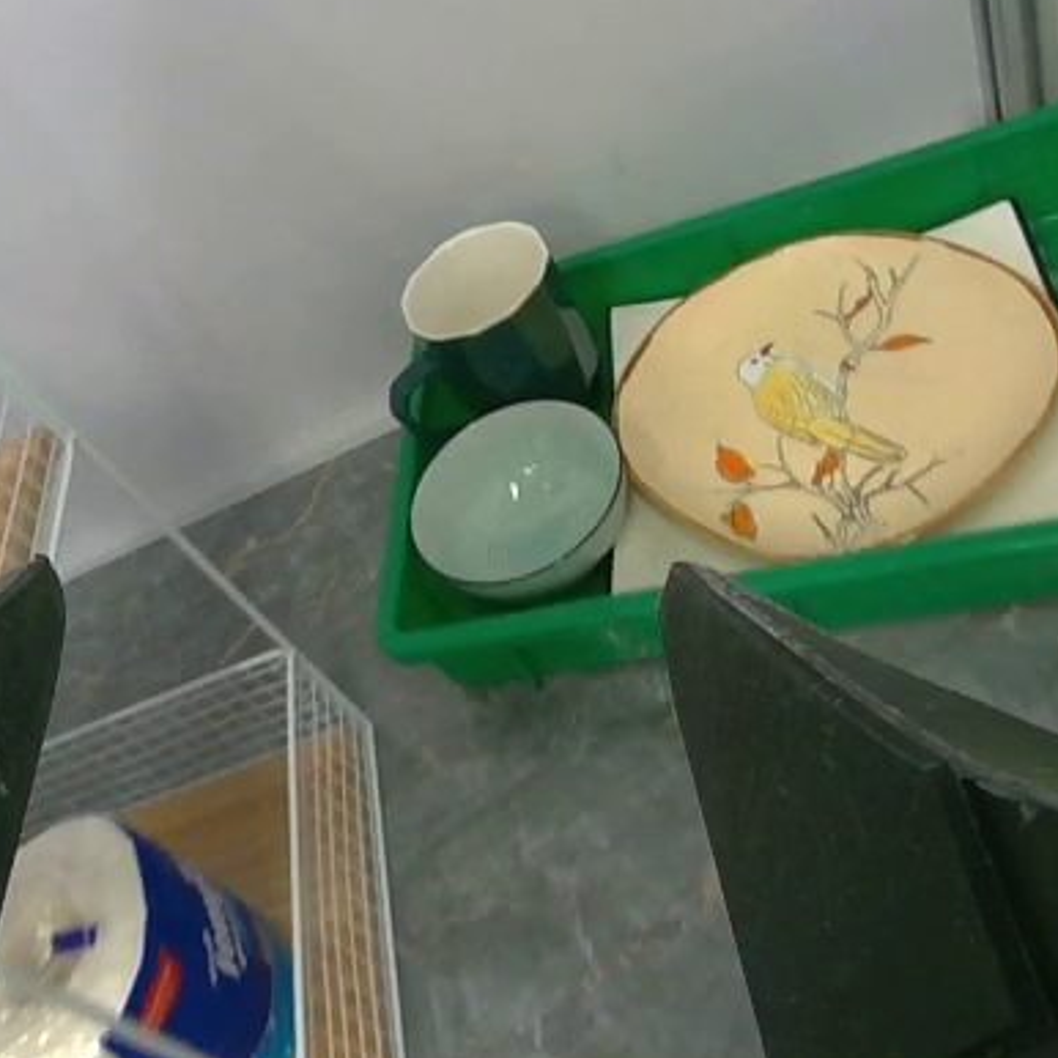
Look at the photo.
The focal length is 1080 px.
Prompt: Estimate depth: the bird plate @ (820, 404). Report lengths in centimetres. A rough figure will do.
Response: 52

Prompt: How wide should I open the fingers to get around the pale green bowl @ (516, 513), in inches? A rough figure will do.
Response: 4

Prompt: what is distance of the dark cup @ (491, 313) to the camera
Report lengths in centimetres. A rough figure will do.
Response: 55

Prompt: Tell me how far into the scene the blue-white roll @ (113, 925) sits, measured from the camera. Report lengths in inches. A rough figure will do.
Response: 16

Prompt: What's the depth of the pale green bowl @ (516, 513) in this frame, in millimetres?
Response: 528

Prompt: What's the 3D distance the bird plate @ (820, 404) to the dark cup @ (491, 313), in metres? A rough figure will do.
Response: 0.17

